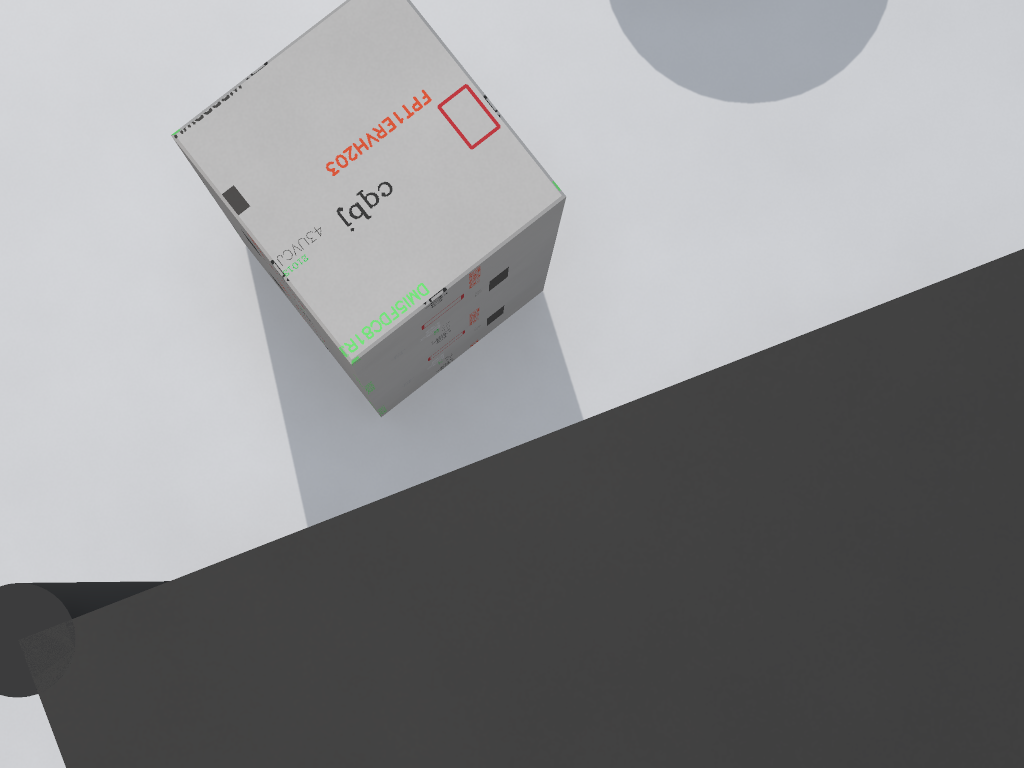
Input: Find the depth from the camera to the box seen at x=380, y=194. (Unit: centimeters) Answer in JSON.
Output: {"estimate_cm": 57.5}
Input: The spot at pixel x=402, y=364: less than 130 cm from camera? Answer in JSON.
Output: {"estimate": true}
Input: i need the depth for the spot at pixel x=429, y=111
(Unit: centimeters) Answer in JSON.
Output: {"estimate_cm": 57.6}
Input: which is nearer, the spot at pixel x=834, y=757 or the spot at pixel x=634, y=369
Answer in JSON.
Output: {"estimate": "spot at pixel x=834, y=757"}
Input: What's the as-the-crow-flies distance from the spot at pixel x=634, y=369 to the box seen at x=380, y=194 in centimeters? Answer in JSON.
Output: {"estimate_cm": 20.6}
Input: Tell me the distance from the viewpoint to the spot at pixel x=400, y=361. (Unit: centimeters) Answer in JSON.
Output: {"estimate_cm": 64.7}
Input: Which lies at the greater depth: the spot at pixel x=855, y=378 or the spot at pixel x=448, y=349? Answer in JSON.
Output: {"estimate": "spot at pixel x=448, y=349"}
